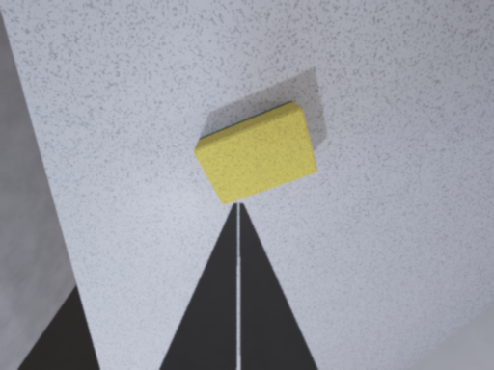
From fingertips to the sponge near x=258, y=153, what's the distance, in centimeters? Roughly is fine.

12 centimeters.

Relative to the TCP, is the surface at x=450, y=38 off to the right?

Yes.

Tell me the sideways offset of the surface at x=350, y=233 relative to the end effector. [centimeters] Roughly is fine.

Right: 17 centimeters.

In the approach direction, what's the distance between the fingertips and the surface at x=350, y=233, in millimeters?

162 millimeters.

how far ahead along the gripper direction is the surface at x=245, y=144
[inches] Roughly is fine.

4 inches.

